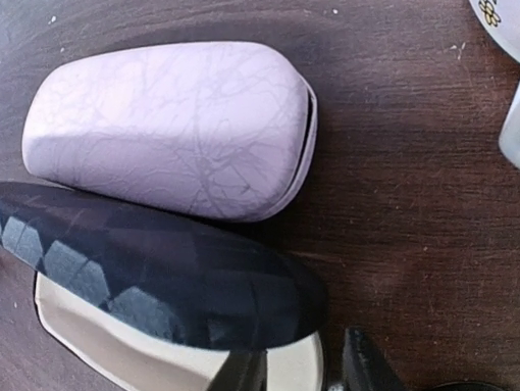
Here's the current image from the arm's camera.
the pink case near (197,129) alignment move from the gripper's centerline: 3.2 cm to the left, 5.4 cm up
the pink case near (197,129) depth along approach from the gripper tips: 3.3 cm
